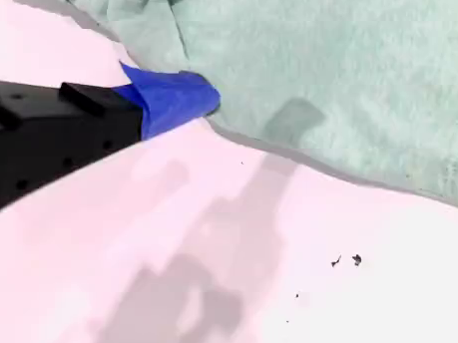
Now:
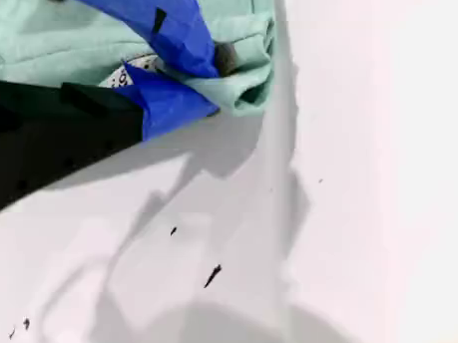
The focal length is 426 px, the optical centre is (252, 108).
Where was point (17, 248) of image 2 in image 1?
[315, 205]
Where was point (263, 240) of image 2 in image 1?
out of view
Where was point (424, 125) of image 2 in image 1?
out of view
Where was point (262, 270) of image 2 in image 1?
out of view
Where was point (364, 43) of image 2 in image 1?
out of view
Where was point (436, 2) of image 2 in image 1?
out of view
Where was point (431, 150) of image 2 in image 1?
out of view
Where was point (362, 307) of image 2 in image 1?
out of view
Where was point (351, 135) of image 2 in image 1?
out of view
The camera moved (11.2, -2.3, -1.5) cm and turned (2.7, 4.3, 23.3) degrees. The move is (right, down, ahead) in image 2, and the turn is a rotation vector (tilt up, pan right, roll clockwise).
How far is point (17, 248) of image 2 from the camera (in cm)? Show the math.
In image 1: (315, 205)
Lens distortion: too large to triangulate
Estimated depth ≈ 16.2 cm
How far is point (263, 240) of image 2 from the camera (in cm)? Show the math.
In image 1: out of view, so can't triangulate
Estimated depth ≈ 12.0 cm
